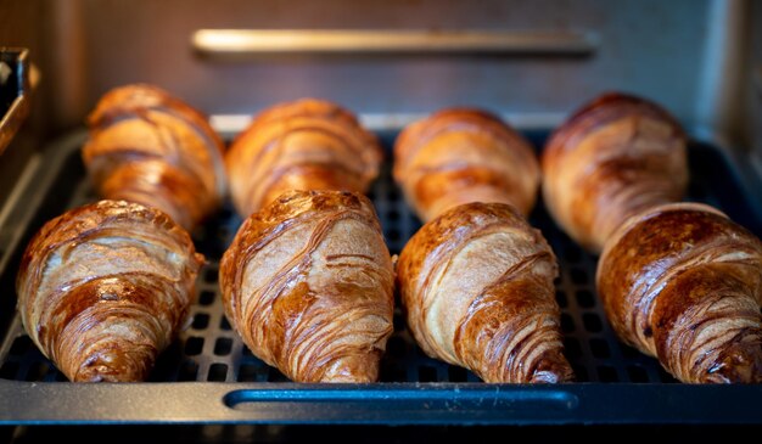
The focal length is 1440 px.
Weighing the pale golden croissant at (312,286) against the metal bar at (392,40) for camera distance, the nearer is the pale golden croissant.
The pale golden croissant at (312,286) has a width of 74mm.
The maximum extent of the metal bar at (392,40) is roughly 241mm.
